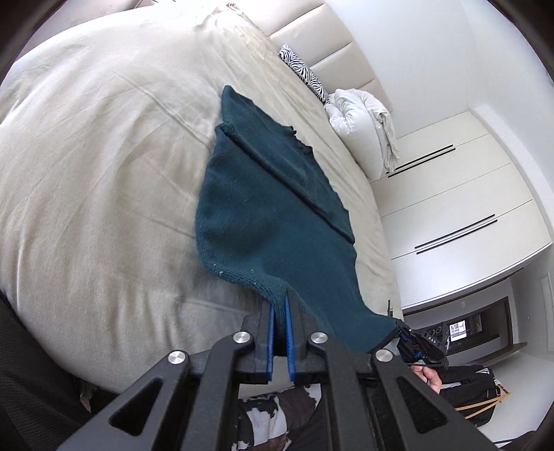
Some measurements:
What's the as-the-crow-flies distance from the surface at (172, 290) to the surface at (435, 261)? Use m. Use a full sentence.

A string stretched from the surface at (172, 290) to the surface at (435, 261) would measure 1.993 m.

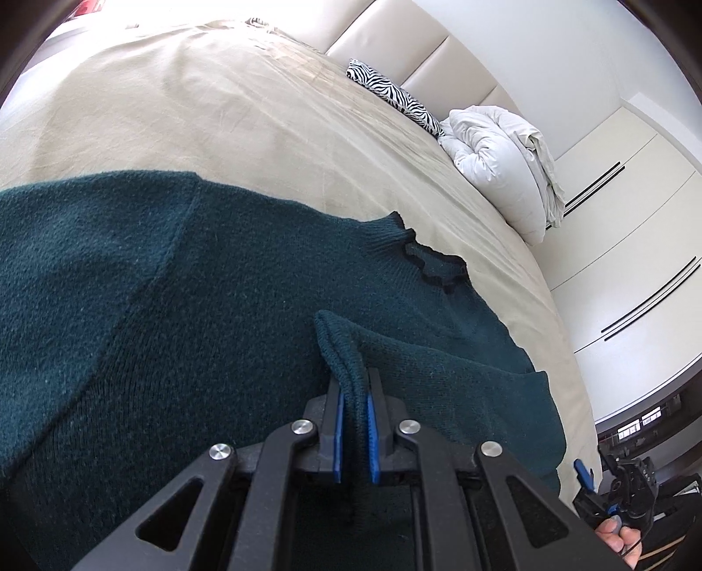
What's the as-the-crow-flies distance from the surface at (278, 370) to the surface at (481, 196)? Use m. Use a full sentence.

A string stretched from the surface at (278, 370) to the surface at (481, 196) would measure 0.967 m.

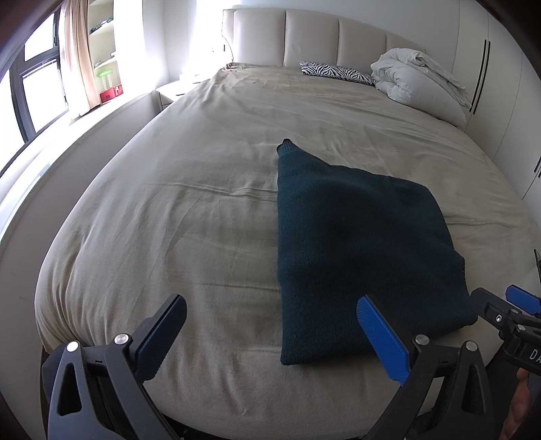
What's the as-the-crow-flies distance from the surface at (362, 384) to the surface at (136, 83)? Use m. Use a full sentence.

A string stretched from the surface at (362, 384) to the surface at (136, 83) would measure 2.290 m.

